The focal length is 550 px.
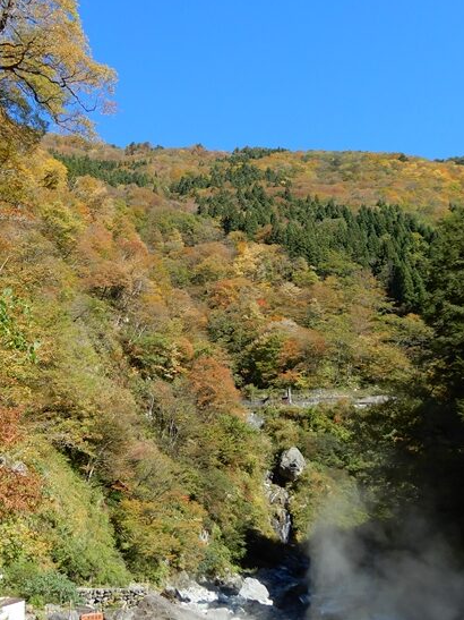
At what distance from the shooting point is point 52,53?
13.4 m

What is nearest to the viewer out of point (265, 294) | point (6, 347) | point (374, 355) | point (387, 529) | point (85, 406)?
point (6, 347)

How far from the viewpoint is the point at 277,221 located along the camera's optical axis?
75795mm

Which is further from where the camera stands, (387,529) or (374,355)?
(374,355)

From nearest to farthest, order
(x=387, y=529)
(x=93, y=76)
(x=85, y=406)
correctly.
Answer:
1. (x=93, y=76)
2. (x=85, y=406)
3. (x=387, y=529)

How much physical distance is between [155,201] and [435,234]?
38.1 m

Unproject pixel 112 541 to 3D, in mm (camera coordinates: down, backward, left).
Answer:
(9883, -22983, 5117)

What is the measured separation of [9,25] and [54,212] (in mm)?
18909

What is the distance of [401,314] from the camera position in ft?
190

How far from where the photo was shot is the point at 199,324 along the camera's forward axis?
47638 millimetres

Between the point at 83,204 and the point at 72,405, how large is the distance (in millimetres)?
27555

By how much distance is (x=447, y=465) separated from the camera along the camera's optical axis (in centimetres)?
2341

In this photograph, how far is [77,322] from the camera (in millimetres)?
29940

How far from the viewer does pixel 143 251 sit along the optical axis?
163 feet

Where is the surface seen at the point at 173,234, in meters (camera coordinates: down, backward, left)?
(-9.25, -67.12, 7.18)

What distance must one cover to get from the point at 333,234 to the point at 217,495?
46508mm

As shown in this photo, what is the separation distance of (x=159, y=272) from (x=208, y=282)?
820 cm

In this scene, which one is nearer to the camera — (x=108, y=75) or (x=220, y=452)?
(x=108, y=75)

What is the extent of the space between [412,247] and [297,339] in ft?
83.7

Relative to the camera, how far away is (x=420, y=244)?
6867 centimetres

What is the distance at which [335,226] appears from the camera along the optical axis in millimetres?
75885

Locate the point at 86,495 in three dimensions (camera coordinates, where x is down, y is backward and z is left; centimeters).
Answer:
(789, -2285, 619)

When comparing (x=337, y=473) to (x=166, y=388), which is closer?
(x=166, y=388)
